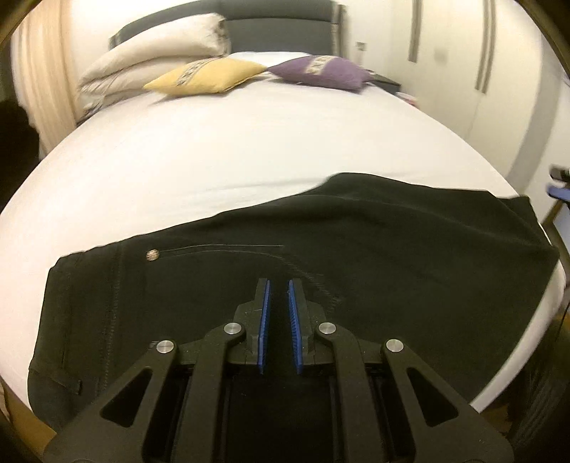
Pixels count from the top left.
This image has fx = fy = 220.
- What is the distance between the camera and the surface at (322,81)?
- Roughly 82.9 centimeters
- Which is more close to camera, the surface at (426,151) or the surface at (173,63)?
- The surface at (426,151)
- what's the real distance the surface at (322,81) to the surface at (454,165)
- Roughly 71.6 centimeters
